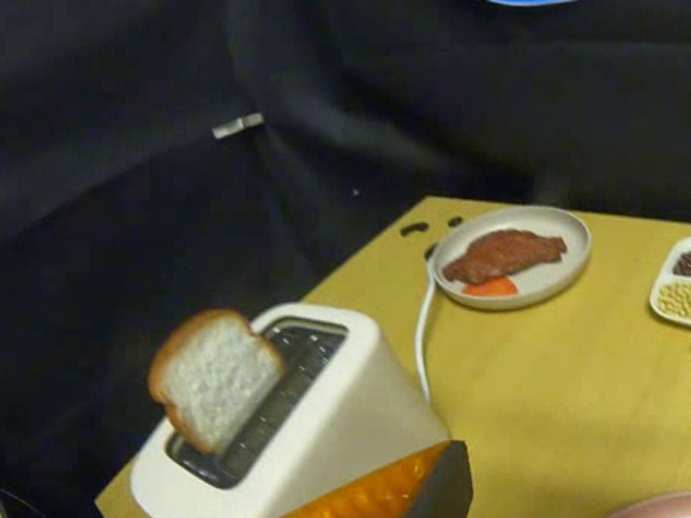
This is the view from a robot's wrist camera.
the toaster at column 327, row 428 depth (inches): 10.9
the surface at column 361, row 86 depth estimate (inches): 34.8
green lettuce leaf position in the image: no green lettuce leaf visible
